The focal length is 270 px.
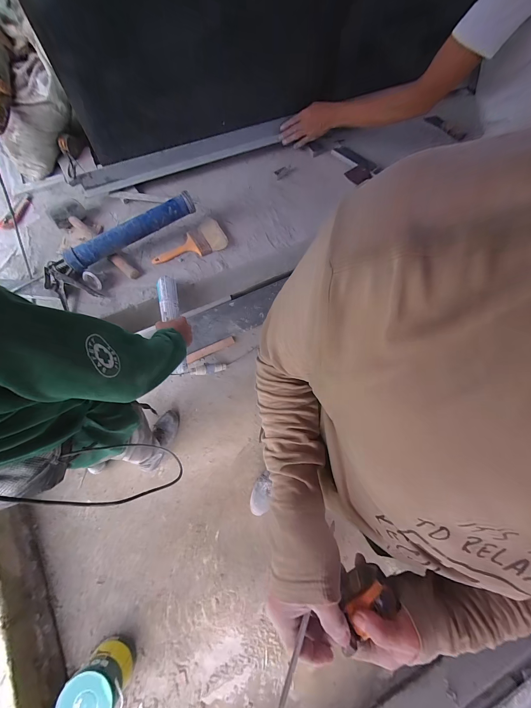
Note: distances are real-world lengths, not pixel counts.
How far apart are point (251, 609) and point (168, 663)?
1.216ft

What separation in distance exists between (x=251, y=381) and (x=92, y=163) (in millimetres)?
1091

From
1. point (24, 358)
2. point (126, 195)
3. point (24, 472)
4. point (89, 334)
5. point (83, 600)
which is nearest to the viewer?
point (24, 358)

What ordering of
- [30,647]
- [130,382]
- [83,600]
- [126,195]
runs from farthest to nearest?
[83,600], [30,647], [126,195], [130,382]

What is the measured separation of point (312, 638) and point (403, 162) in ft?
1.444

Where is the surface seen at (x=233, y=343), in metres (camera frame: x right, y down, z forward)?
(-0.181, -0.058, 1.505)

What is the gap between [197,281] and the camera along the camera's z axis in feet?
2.522

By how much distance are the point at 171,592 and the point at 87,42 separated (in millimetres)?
1757

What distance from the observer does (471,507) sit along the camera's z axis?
18.2 cm

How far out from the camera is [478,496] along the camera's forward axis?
173 millimetres

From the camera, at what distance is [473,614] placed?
0.291m

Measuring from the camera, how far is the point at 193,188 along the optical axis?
0.851 meters

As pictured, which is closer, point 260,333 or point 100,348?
point 100,348

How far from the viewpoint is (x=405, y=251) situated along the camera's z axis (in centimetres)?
13.5

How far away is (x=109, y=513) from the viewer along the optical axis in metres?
1.157

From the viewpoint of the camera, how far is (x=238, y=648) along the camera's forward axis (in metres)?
1.069

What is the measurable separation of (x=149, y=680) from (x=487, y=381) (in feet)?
5.355

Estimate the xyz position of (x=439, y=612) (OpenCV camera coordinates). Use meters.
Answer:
(0.186, 0.278, 0.289)

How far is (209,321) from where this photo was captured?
1391 mm

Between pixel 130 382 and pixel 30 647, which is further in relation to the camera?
pixel 30 647

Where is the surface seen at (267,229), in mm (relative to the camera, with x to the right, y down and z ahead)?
(5, -381, 832)

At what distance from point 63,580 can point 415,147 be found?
2253 millimetres

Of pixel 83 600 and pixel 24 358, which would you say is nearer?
pixel 24 358
